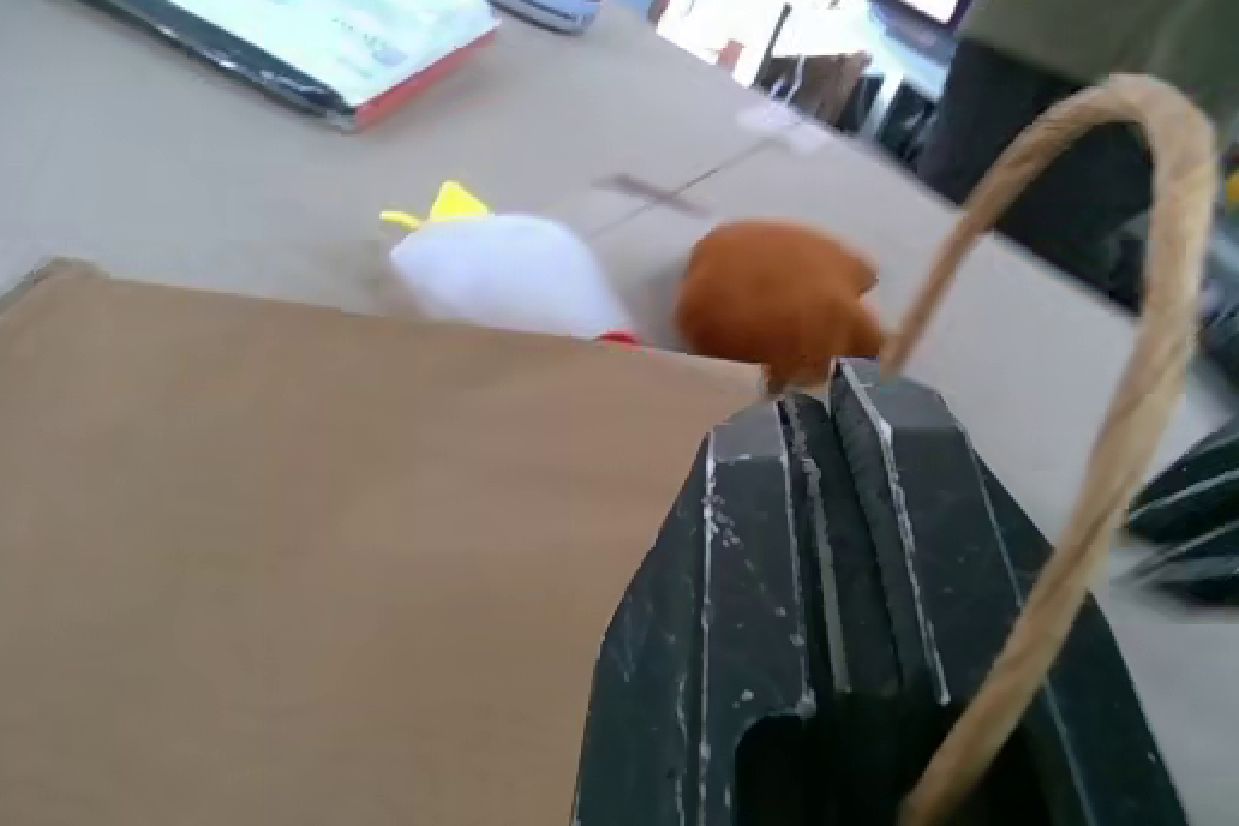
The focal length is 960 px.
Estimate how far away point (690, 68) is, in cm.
71.0
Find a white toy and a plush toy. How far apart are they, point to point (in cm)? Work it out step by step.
White toy: at (519, 272), depth ≈ 30.4 cm
Plush toy: at (769, 294), depth ≈ 36.9 cm
Gap in the image plane ≈ 8.2 cm
Depth gap = 36.9 − 30.4 = 6.5 cm
Total distance = √(gap in the image plane² + depth gap²) = √(8.2² + 6.5²) = 10.5 cm
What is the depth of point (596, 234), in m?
0.44
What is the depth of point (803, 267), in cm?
38.4
